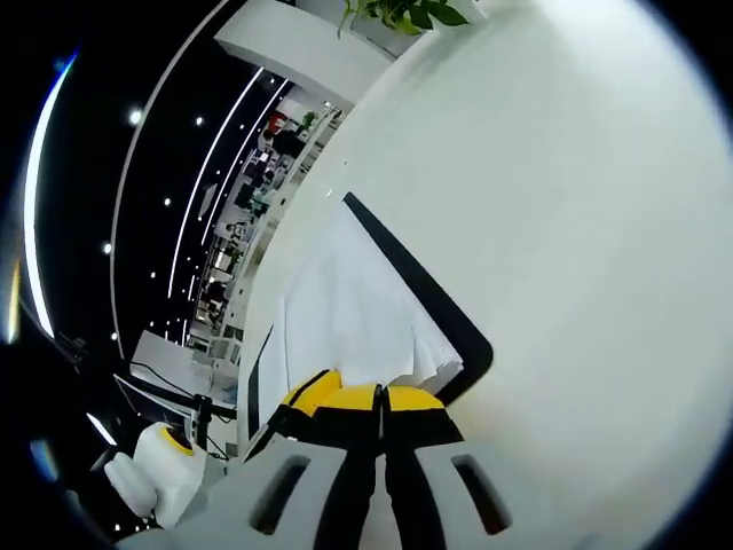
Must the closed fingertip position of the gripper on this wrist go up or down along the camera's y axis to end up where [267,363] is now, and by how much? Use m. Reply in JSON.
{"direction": "down", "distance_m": 0.084}

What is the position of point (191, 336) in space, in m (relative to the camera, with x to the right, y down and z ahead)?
(-4.417, 1.318, 4.441)

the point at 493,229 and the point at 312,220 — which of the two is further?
the point at 312,220

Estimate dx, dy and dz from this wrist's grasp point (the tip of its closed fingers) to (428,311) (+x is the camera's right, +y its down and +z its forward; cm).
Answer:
(2.7, -4.4, 1.5)

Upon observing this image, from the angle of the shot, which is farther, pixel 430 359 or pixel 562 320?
pixel 430 359

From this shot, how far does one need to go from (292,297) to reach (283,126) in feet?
21.452

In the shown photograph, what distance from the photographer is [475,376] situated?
0.336 ft

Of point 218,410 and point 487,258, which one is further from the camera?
point 218,410

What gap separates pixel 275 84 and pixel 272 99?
0.447 m

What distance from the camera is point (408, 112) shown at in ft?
0.992

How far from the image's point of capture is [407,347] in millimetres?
128

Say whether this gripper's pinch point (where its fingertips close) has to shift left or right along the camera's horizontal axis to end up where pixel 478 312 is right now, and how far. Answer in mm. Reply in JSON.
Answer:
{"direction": "right", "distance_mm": 48}

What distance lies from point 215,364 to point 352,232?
3707mm

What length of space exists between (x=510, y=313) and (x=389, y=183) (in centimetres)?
20.0

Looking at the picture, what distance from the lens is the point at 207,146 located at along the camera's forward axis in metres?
3.373

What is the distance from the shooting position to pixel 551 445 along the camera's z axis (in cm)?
6.0

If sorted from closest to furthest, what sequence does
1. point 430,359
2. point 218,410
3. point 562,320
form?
point 562,320, point 430,359, point 218,410

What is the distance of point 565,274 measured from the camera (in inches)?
3.30

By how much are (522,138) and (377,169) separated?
0.691 feet

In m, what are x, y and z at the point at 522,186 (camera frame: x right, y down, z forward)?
(0.085, -0.056, 0.115)

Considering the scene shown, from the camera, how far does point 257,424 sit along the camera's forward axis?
0.348 metres

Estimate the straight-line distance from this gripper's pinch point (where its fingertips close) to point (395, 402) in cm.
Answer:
3.6

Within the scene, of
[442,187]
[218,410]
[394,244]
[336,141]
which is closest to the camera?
[442,187]

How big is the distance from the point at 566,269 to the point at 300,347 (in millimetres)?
253

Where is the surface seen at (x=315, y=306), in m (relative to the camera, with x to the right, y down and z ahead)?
(-0.067, 0.028, 0.258)

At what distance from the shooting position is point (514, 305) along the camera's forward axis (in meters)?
0.101

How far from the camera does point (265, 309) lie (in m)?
0.569
